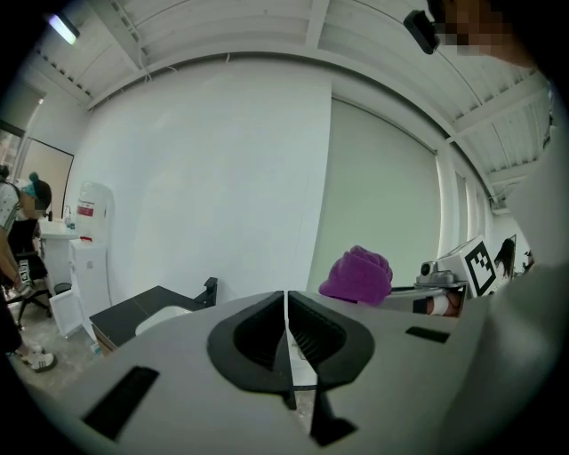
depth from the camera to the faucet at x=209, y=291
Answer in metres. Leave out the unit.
0.589
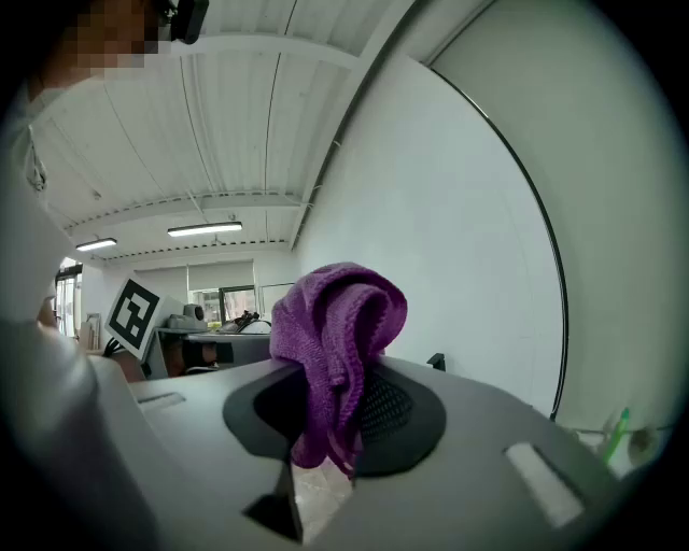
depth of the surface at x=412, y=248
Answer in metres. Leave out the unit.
0.851
